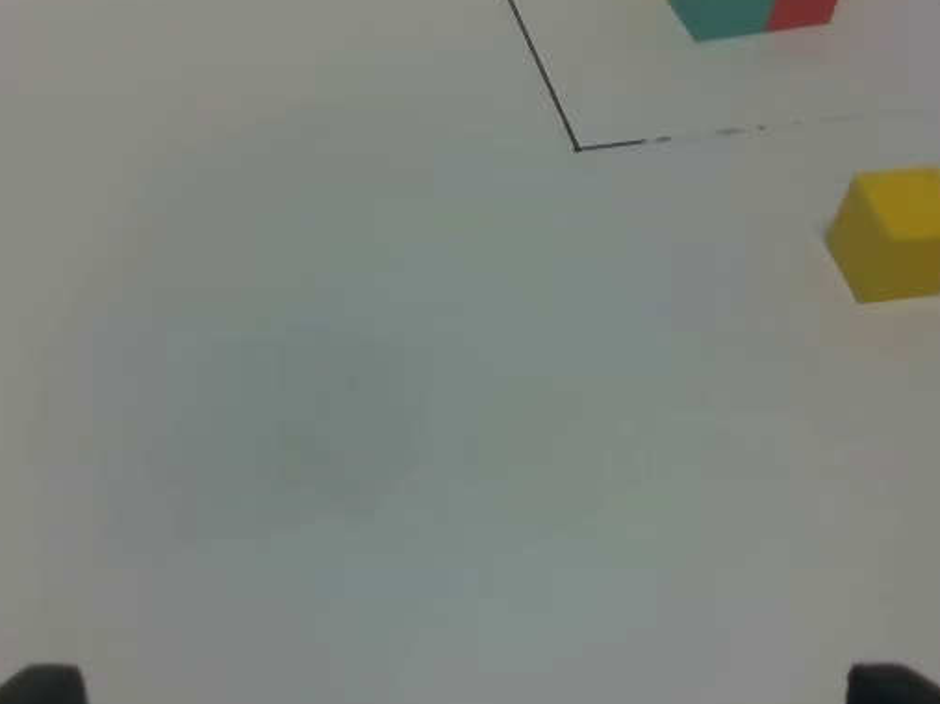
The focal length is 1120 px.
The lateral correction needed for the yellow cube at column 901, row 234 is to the right.
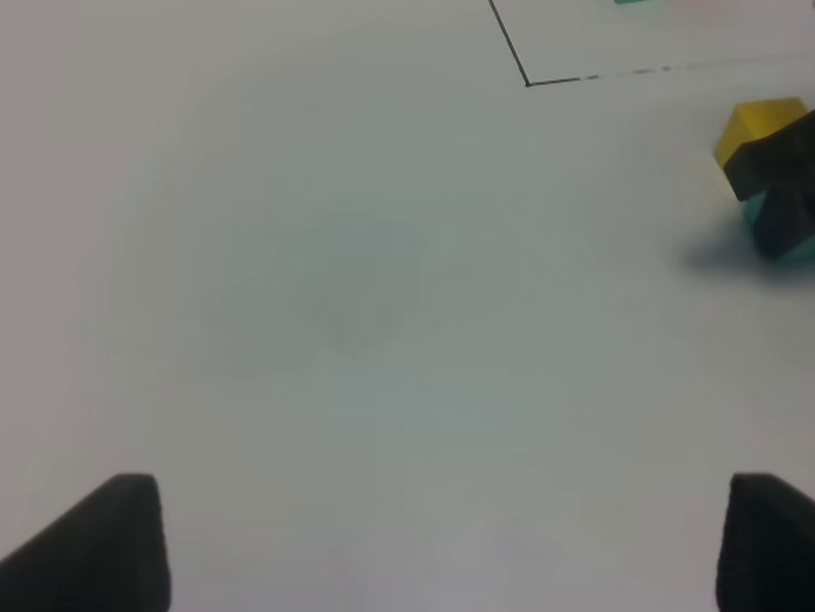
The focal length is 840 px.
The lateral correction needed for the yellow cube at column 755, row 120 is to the right.
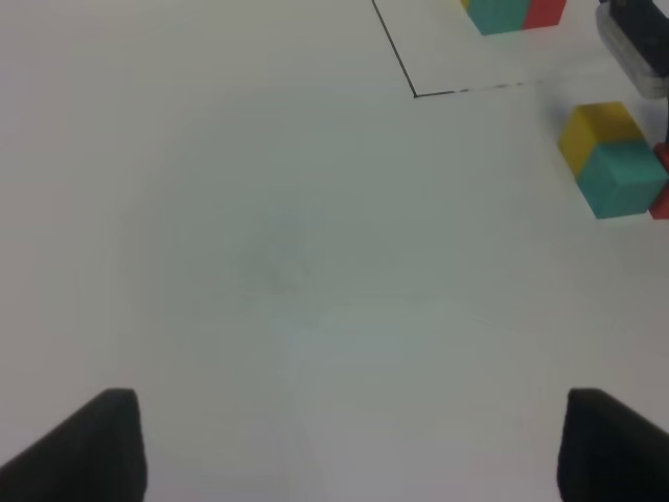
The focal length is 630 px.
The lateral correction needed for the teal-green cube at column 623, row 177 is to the right.
